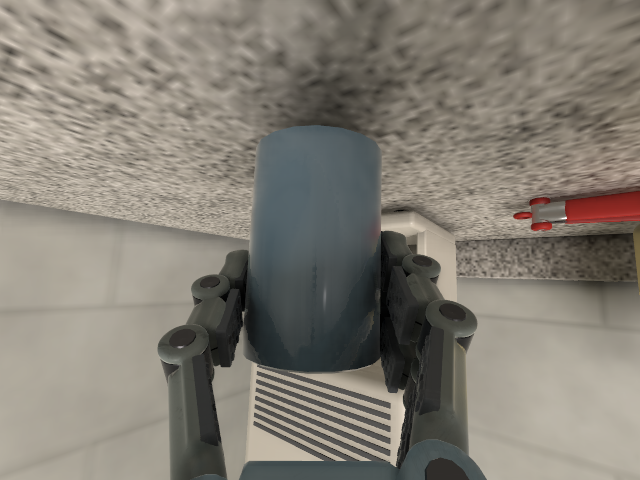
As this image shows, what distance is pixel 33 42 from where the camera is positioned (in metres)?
0.109

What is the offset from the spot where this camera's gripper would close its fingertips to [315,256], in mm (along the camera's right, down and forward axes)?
(1, -11, -40)

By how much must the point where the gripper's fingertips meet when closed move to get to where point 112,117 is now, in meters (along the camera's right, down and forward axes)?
(-0.111, -0.085, 0.015)

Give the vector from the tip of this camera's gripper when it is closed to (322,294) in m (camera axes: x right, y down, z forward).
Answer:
(0.004, 0.002, -0.041)

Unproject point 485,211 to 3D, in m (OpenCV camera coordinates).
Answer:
(0.189, -0.032, 0.331)

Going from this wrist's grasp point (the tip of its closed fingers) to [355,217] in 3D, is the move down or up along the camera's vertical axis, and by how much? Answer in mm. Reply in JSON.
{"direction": "up", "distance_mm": 26}

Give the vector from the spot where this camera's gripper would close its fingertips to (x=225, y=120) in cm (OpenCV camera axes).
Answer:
(-4.8, -8.2, 1.4)

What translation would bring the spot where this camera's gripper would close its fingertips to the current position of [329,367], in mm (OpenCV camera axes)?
(6, 27, -44)

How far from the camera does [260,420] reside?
0.397 meters

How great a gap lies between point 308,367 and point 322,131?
8.6cm

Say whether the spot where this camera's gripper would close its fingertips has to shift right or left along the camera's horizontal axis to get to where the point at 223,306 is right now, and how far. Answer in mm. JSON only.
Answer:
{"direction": "left", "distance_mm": 32}

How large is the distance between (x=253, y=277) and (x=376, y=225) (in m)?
0.054

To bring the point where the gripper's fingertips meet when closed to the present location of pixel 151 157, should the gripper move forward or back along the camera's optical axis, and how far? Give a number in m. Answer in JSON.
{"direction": "forward", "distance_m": 0.068}

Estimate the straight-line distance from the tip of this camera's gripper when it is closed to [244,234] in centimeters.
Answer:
46.6

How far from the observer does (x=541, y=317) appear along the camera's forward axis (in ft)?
1.584

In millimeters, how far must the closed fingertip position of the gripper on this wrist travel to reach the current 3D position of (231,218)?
314

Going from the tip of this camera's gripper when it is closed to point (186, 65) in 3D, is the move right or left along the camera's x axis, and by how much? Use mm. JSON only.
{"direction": "left", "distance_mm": 51}

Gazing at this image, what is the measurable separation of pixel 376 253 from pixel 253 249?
1.99 inches

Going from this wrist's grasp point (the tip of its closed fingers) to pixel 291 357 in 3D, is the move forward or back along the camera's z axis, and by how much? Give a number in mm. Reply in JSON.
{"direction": "back", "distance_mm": 44}

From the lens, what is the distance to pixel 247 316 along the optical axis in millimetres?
117
